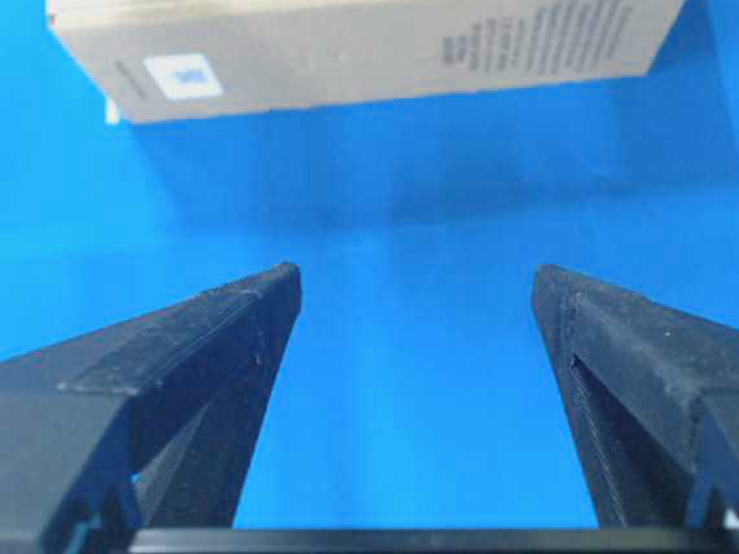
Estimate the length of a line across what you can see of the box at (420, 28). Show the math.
True size ≈ 20.9 cm
Edges: (53, 28), (669, 28)
Size in pixels = 669 − 53 = 616 px
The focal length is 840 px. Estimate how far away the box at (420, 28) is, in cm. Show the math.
Distance from the camera = focal length × true size / size in pixels = 840 × 20.9 / 616 = 28.5 cm
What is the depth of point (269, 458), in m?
0.30
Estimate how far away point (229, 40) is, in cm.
28.1
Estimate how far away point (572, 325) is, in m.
0.13
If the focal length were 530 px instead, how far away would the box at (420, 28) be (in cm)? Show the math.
Distance from the camera = focal length × true size / size in pixels = 530 × 20.9 / 616 = 18.0 cm
